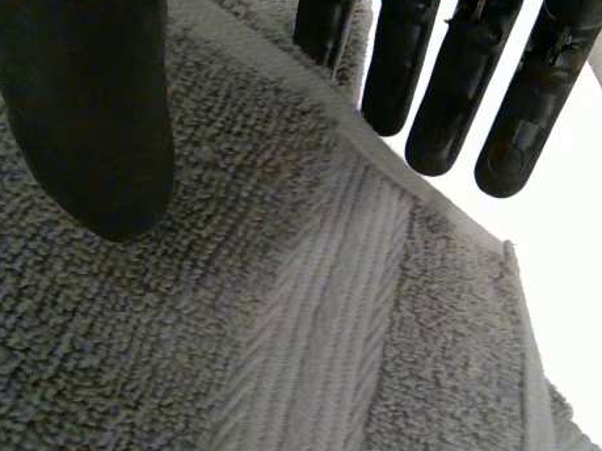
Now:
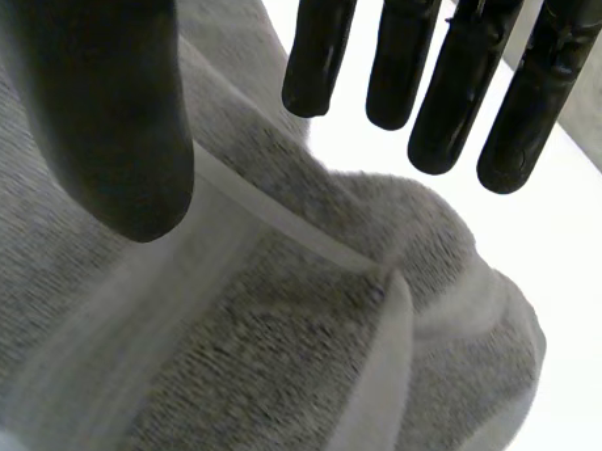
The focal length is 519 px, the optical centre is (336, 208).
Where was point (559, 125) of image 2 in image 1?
out of view
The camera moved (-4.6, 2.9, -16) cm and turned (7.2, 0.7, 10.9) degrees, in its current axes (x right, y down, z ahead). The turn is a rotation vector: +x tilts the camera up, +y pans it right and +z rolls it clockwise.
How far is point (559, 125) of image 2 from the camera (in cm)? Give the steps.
Match in image 1: out of view, so can't triangulate
Depth ≈ 66.5 cm
